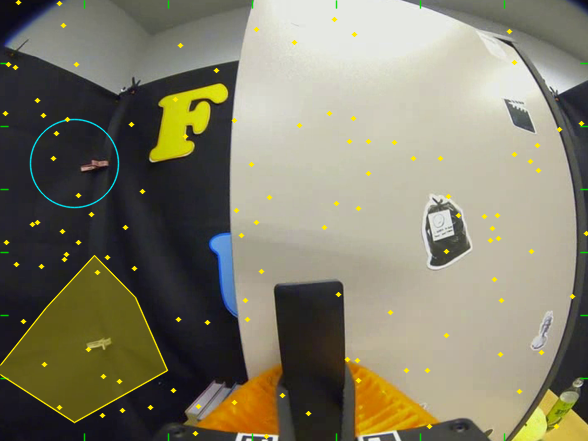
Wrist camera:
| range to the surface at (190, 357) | 28.9 inches |
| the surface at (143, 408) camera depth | 25.6 inches |
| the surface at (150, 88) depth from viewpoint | 31.8 inches |
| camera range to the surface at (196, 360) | 28.8 inches |
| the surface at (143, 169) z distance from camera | 30.6 inches |
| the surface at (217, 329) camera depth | 28.7 inches |
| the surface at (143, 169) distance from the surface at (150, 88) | 15.1 inches |
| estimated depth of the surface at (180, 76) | 31.0 inches |
